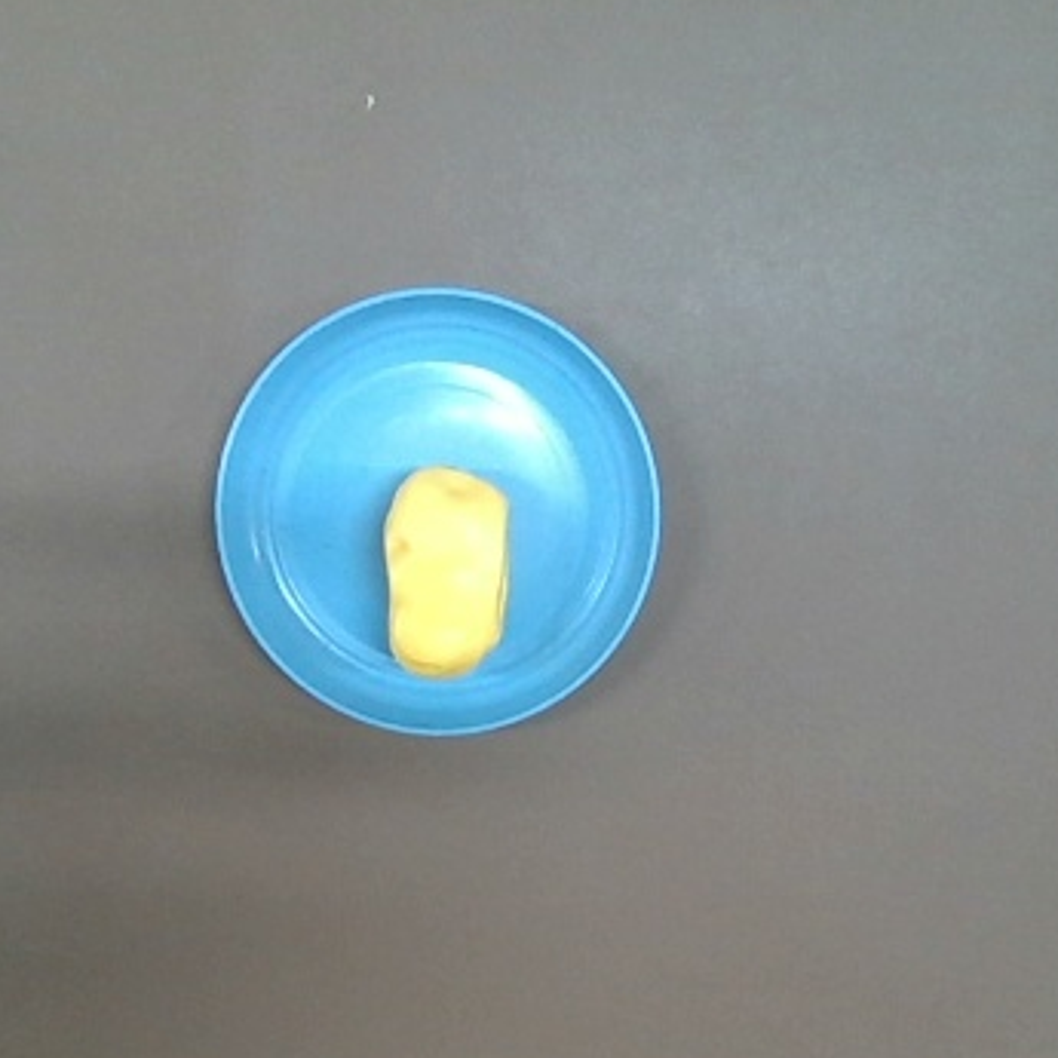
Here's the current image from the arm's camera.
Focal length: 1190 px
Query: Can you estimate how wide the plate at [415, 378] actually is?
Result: Probably around 19.7 centimetres.
